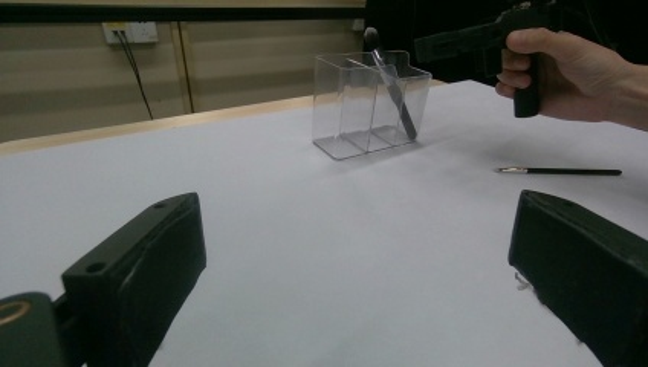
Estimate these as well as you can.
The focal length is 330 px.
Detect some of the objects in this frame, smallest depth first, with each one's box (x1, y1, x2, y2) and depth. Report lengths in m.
clear plastic organizer: [312, 50, 431, 159], 0.344 m
black makeup brush: [364, 28, 417, 139], 0.379 m
white wall socket: [102, 21, 159, 44], 1.195 m

